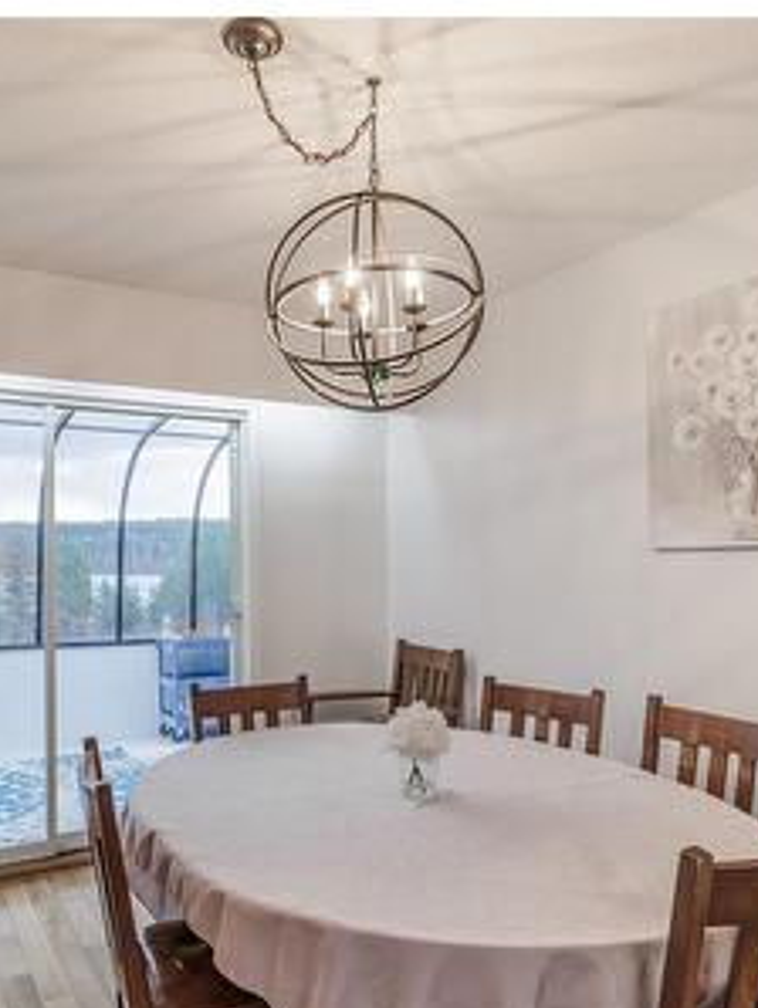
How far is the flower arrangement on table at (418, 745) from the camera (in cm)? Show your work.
Opposite edges: (401, 706), (428, 800)
Real span ≈ 22.9 cm
Span in the image = √((428 - 401)² + (800 - 706)²) = 98 px
Focal length ≈ 760 px
Distance from the camera = focal length · real span / span in the image = 760 · 22.9 / 98 = 177.6 cm
